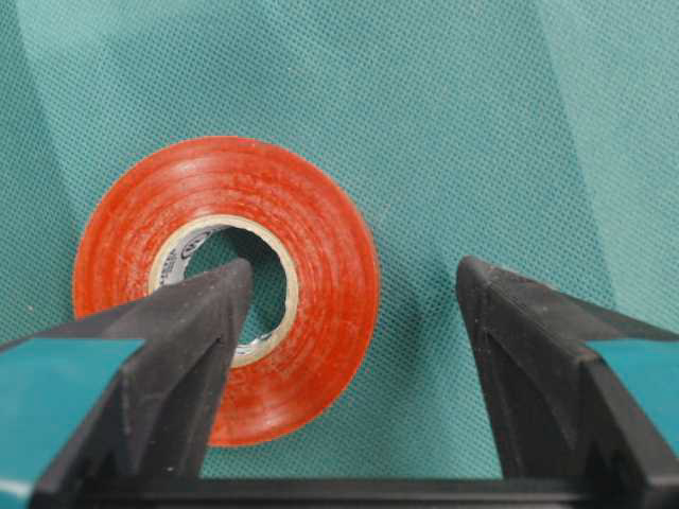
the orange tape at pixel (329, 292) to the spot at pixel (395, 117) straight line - 4.9 centimetres
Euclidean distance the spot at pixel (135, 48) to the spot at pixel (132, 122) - 2.0 centimetres
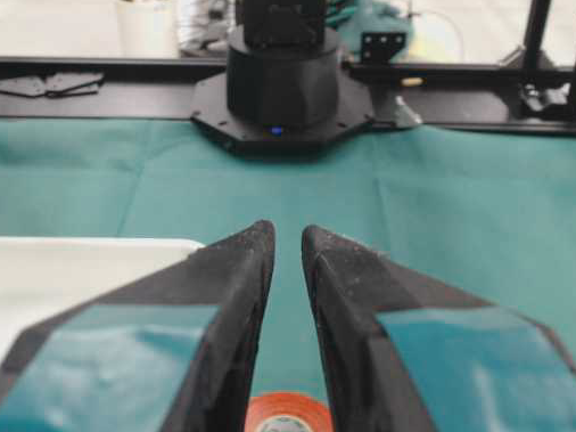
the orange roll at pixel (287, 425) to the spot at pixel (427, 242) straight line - 25.4 centimetres
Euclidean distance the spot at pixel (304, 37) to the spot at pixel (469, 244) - 25.7 centimetres
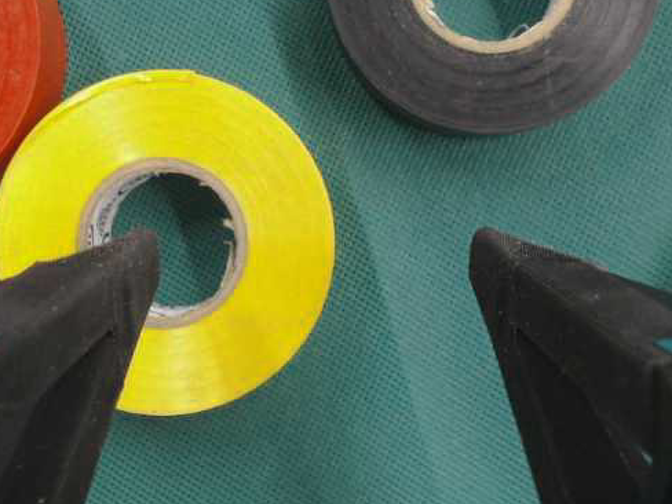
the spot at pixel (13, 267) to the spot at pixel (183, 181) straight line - 4.4 centimetres
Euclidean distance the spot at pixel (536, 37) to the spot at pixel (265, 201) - 6.7 centimetres
